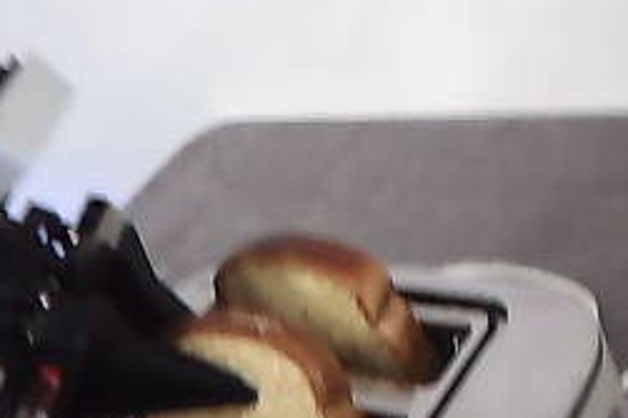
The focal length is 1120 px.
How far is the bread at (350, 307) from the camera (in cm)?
49.9
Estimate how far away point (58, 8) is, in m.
1.160
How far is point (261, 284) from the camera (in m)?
0.490
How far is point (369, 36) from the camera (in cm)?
96.7
